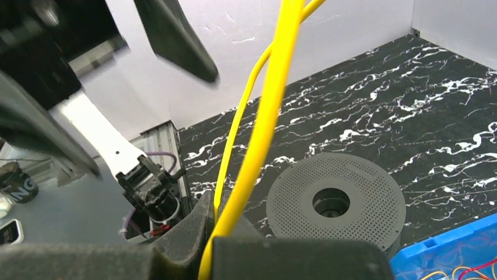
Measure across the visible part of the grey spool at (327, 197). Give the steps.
Real span ≈ 19.5 cm
Opposite edges: (270, 188), (404, 211)
Span in the image = √((404 - 270)² + (211 - 188)²) = 136 px
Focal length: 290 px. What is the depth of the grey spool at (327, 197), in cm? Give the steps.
Depth = focal length × real span / span in the image = 290 × 19.5 / 136 = 41.6 cm
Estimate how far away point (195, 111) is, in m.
0.82
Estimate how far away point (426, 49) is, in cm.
72.4
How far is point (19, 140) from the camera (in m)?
0.17
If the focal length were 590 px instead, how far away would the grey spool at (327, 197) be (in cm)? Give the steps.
Depth = focal length × real span / span in the image = 590 × 19.5 / 136 = 84.6 cm
